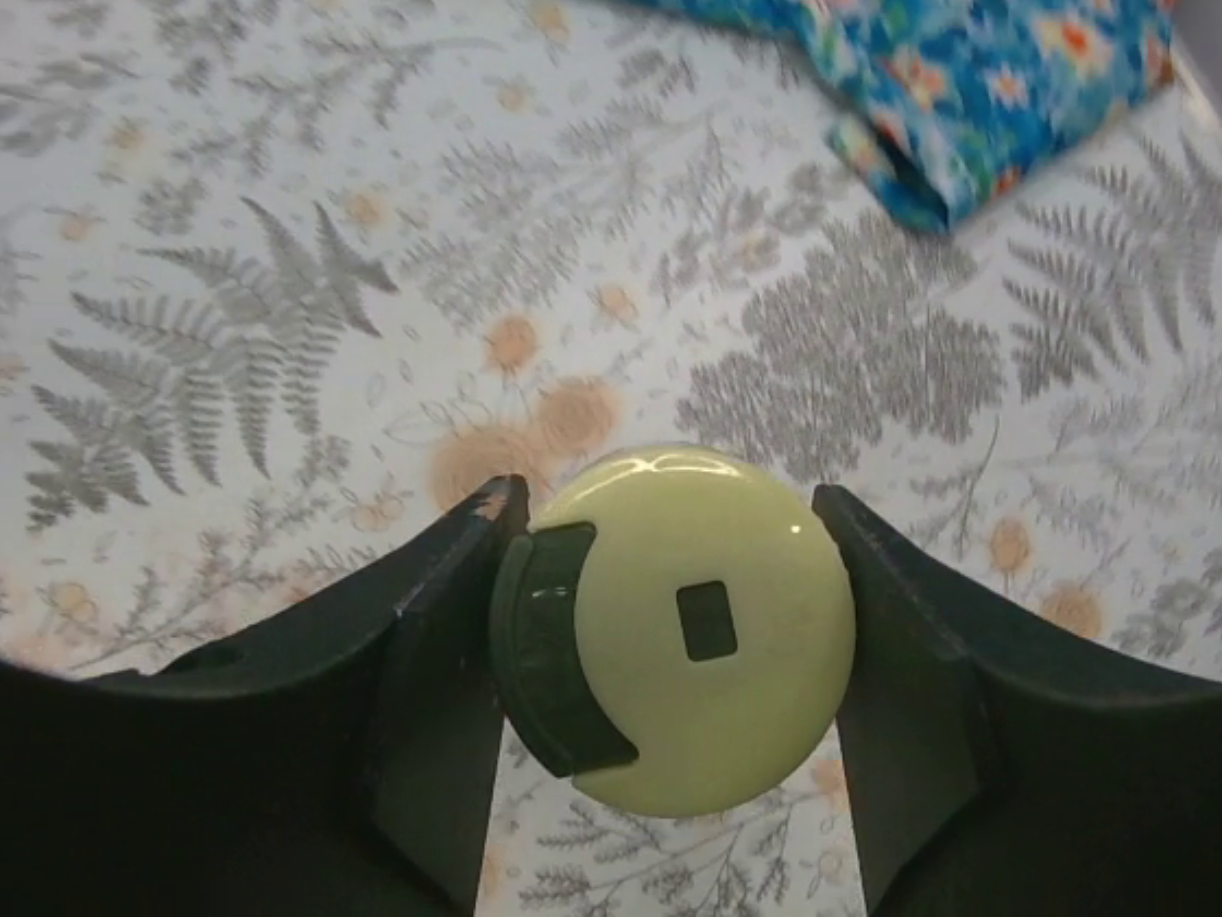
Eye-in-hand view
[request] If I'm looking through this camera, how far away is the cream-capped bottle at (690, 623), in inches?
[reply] 4.2 in, roughly.
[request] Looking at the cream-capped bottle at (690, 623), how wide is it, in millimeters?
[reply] Looks like 46 mm.
